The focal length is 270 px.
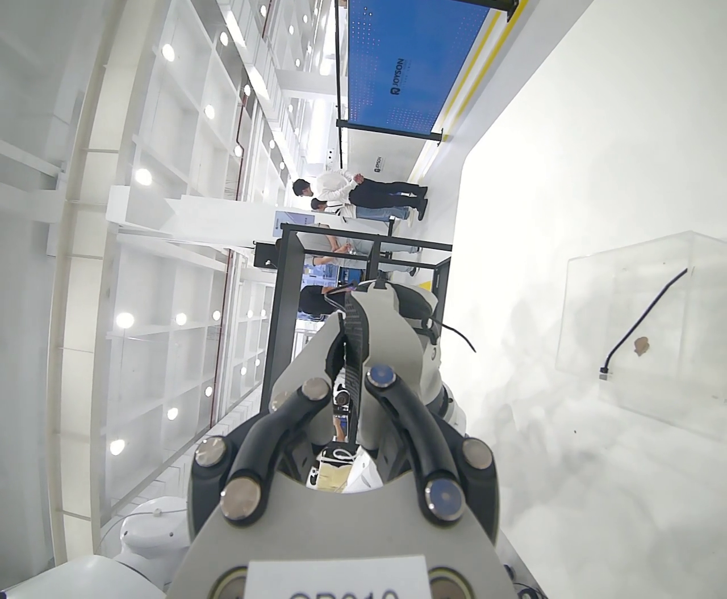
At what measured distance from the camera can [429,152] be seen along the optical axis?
4.081 metres

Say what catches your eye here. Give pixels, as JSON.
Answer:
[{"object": "clear box", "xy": [591, 271]}, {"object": "spare tie", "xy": [629, 333]}]

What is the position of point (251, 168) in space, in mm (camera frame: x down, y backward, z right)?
(-2779, -6707, -2679)

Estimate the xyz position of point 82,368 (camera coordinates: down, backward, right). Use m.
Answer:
(1.254, -3.517, -3.896)

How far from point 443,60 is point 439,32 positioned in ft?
0.901

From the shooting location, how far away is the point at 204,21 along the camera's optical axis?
188.00 inches

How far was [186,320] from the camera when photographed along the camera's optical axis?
218.64 inches

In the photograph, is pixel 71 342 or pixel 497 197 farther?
pixel 71 342

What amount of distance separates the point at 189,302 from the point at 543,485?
658.9 cm

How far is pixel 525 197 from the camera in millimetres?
416

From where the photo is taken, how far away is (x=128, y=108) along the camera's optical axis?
3.607 meters

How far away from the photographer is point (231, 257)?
658.2 centimetres

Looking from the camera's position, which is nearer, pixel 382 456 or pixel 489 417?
pixel 382 456

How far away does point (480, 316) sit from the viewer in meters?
0.517

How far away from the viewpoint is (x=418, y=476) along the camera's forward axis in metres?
0.071

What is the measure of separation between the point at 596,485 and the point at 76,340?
5.409m

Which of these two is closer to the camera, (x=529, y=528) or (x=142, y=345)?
(x=529, y=528)

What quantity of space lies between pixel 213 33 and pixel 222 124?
1645mm
